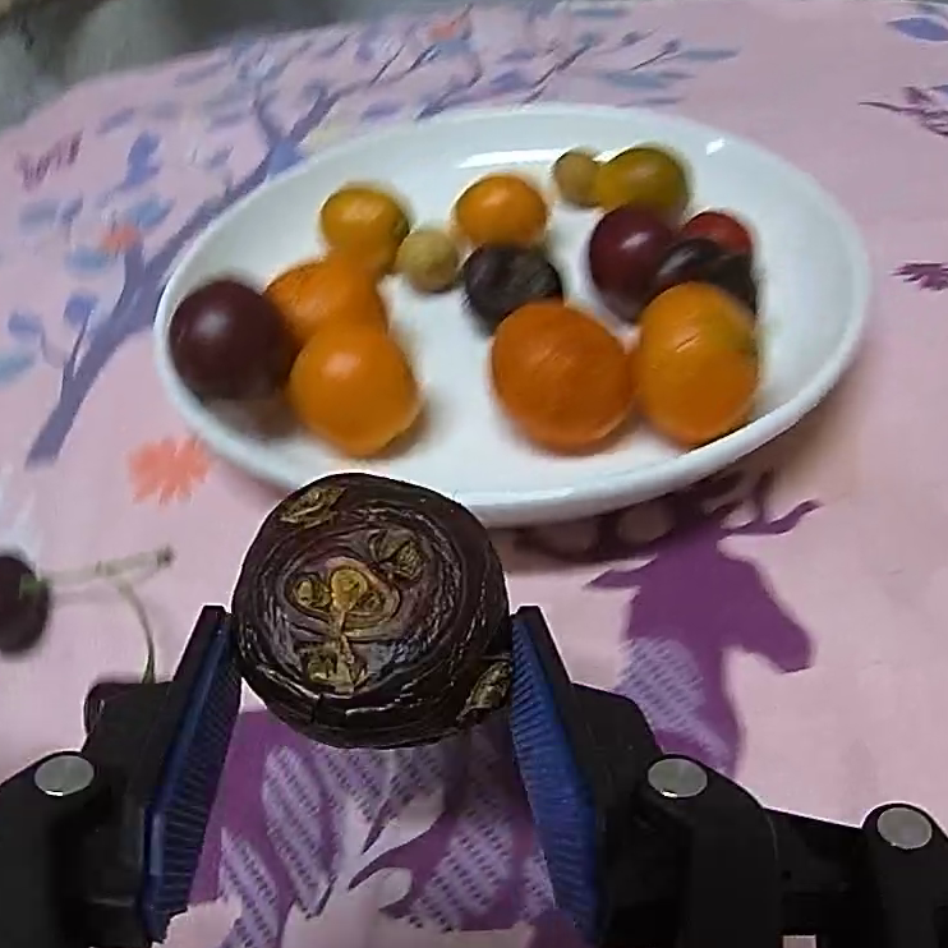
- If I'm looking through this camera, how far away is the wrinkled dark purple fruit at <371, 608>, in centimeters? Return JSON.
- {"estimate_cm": 11.1}
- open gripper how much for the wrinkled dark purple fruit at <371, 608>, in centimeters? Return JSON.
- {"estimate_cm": 4.2}
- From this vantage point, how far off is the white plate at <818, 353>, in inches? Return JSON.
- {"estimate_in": 7.9}
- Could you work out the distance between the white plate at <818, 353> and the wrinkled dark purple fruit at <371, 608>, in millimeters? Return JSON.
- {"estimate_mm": 165}
